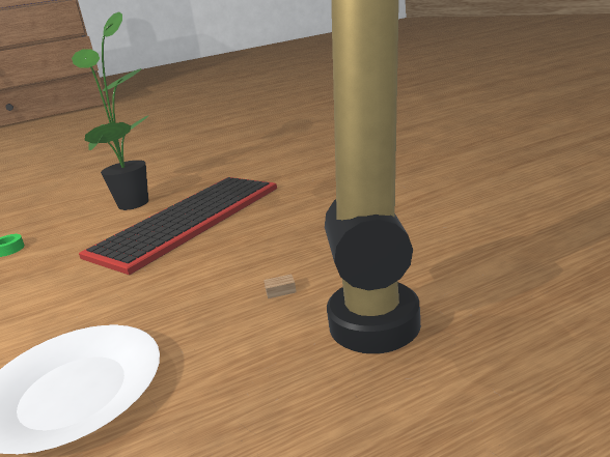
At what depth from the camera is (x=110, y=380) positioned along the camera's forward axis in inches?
22.54

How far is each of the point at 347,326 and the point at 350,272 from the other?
6.7 cm

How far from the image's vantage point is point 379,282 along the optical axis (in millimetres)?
534

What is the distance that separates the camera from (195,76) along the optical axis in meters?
2.738

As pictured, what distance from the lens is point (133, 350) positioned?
604mm

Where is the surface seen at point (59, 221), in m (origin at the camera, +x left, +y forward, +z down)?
(0.484, 1.048, -0.015)

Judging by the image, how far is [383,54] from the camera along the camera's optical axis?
0.458 m

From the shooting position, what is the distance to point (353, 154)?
495 mm

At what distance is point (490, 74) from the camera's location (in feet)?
5.782

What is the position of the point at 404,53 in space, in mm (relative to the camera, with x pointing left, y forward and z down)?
(-452, 2446, -802)

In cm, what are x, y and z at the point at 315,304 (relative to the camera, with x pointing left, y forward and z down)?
(-1.3, 66.2, 9.2)

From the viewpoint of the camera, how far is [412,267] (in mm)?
711

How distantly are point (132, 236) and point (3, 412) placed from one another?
0.385 m

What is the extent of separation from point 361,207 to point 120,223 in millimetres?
623

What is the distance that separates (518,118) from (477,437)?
98.0cm

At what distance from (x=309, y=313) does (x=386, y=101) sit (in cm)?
28.1

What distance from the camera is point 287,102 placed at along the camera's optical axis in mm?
1803
